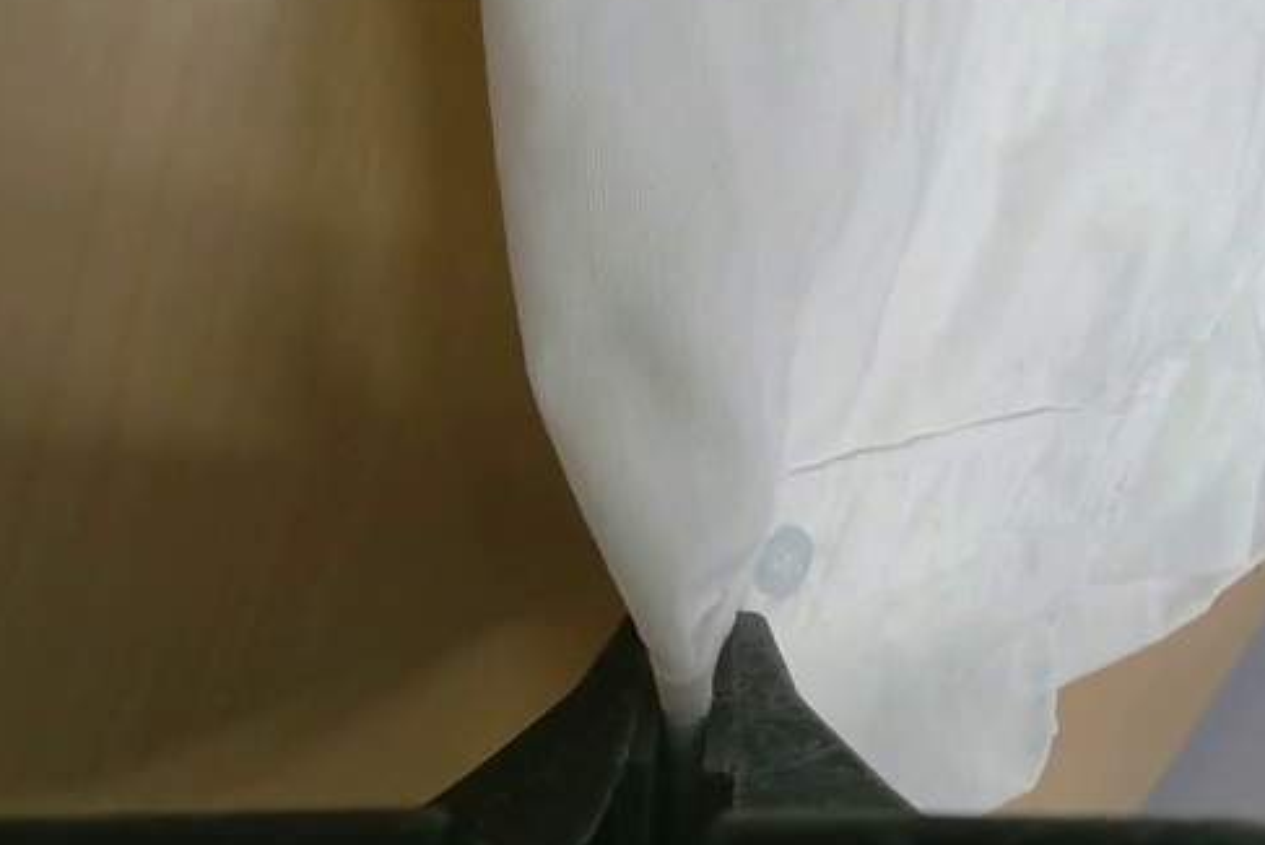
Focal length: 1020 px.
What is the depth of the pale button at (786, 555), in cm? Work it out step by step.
Real span: about 1.3 cm
Opposite edges: (771, 595), (798, 528)
Span in pixels = sqrt((798 - 771)^2 + (595 - 528)^2) = 72 px
Depth = focal length * real span / span in pixels = 1020 * 1.3 / 72 = 18.4 cm
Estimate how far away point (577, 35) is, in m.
0.109
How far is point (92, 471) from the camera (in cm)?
9.8
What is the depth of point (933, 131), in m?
0.157
